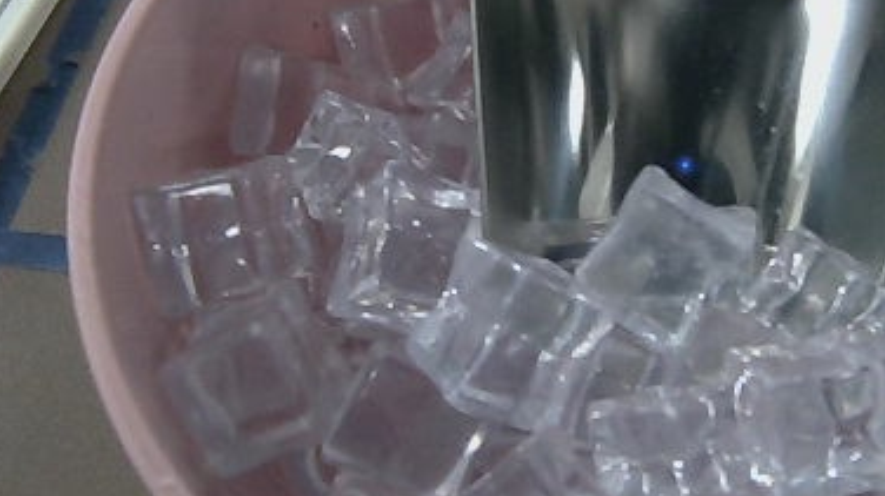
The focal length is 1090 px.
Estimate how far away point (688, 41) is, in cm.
20.3
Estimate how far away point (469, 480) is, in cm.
18.3
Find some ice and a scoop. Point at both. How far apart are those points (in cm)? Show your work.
Ice: pixel (227, 233), depth ~ 18.9 cm
Scoop: pixel (667, 27), depth ~ 20.2 cm
Difference across the image ~ 8.6 cm
Depth difference = 20.2 - 18.9 = 1.3 cm
Distance = sqrt(difference across the image**2 + depth difference**2) = sqrt(8.6**2 + 1.3**2) = 8.7 cm
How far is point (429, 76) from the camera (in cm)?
22.8
